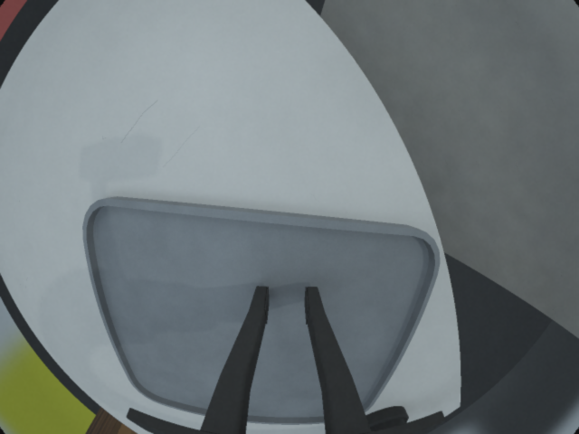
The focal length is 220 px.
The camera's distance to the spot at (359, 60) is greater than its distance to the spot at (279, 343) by 0.396 m.
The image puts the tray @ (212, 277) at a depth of 0.146 m.
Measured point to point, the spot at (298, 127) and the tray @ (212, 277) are 0.116 m apart.
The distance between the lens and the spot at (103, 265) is 0.141 m.
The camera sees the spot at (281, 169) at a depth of 0.137 m.
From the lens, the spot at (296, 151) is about 0.135 m away.
